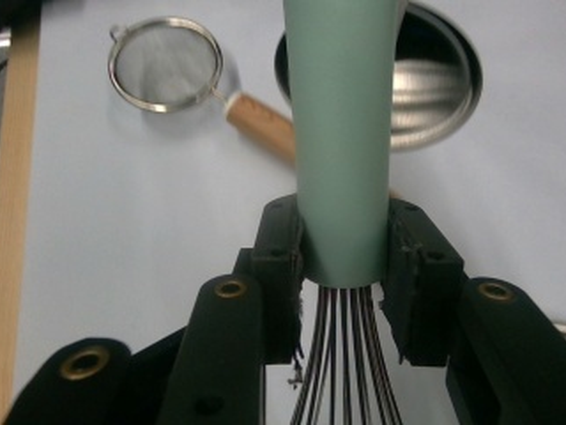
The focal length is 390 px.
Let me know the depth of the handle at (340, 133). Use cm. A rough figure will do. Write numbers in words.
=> Eight centimetres
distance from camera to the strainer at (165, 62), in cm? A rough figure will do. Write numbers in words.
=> Twenty-eight centimetres
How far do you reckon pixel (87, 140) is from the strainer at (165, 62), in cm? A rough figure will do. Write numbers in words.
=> Eight centimetres
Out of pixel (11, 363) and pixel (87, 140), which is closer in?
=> Pixel (11, 363)
